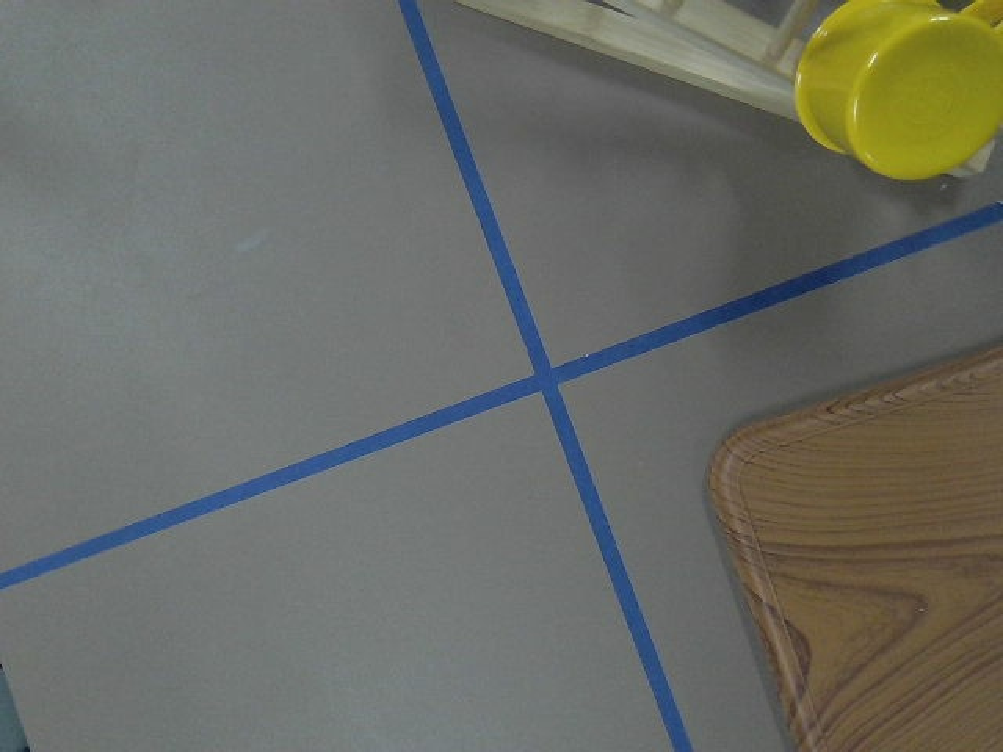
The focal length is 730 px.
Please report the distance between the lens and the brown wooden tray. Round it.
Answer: 39 centimeters
